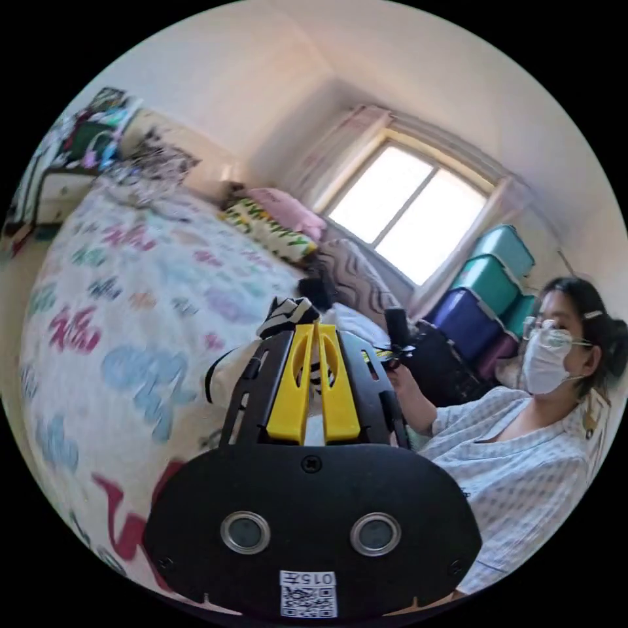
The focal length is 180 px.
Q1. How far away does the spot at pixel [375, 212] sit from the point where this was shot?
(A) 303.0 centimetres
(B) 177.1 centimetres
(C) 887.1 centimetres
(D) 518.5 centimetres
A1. (B) 177.1 centimetres

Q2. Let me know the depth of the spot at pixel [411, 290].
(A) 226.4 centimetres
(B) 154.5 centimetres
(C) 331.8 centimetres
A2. (B) 154.5 centimetres

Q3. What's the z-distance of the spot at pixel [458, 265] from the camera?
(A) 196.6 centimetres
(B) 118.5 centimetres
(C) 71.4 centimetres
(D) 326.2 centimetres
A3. (B) 118.5 centimetres

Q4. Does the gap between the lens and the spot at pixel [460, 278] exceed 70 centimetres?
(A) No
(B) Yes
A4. (B) Yes

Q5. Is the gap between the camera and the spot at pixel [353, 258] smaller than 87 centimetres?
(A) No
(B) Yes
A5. (A) No

